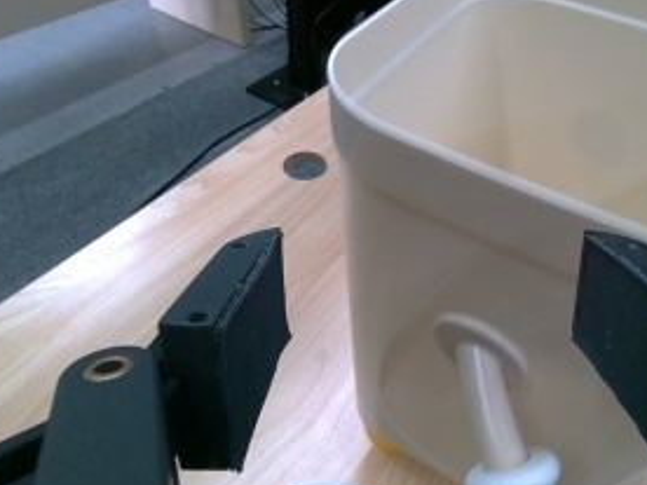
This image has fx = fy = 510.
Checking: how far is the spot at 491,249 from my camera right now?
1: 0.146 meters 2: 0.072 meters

1

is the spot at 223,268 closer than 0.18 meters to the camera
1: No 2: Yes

2

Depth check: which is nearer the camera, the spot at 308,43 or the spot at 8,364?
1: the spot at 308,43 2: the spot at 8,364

2

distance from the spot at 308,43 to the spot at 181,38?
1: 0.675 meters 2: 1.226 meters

1

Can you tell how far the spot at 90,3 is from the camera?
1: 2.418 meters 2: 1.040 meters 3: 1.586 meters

3

